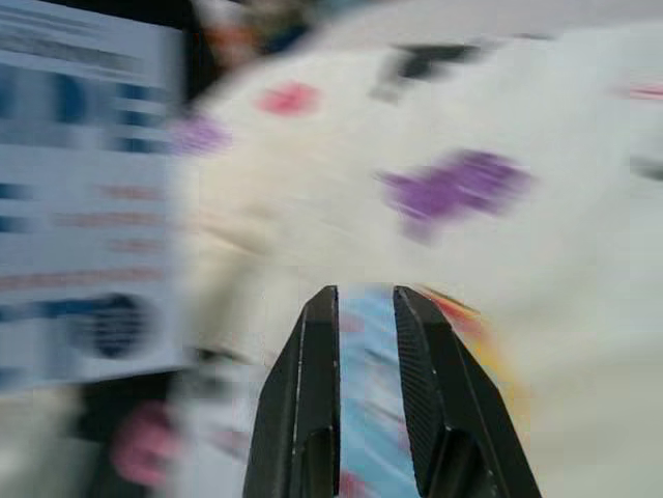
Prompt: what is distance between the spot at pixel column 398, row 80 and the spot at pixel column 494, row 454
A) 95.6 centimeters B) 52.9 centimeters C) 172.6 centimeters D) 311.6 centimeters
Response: B)

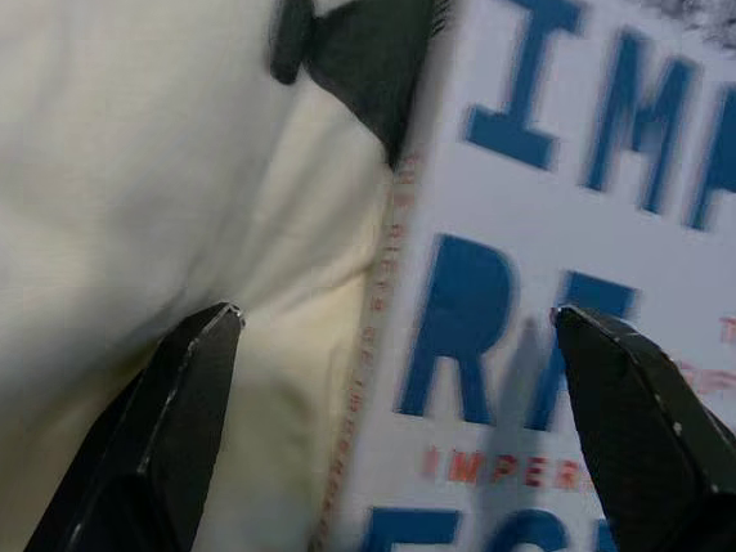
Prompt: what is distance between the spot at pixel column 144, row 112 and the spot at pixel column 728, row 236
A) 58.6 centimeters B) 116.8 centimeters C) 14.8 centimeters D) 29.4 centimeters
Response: C)

